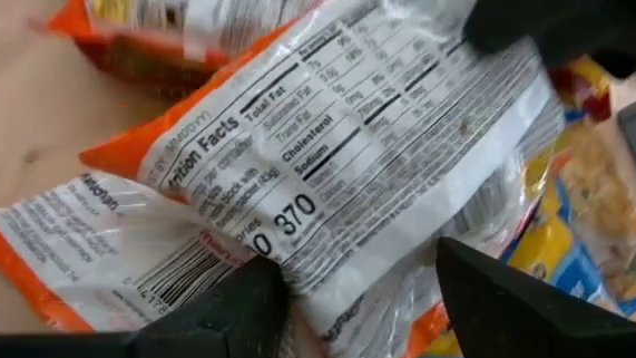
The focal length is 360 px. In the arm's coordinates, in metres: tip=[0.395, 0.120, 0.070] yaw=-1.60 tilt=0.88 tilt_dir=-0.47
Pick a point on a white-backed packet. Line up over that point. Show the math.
White-backed packet: at (346, 157)
Spot straight below the gripper: (357, 261)
Offset right in the picture: about -0.015 m
Offset up in the picture: about 0.022 m
Picture right, in the arm's axes = (cos(yaw), sin(yaw)) = (cos(-1.60), sin(-1.60)) = (-0.029, -1.000)
Picture up, in the arm's axes = (-sin(yaw), cos(yaw)) = (1.000, -0.029)
Move = offset right * picture right + offset up * picture up = -0.015 * (-0.029, -1.000) + 0.022 * (1.000, -0.029) = (0.022, 0.014) m
Goal = tip + move = (0.395, 0.120) + (0.022, 0.014) = (0.417, 0.134) m
Length of the move = sqrt(0.022^2 + 0.014^2) = 0.026 m
Lined up to begin with (within 0.02 m)? 0.026 >= 0.02, so no
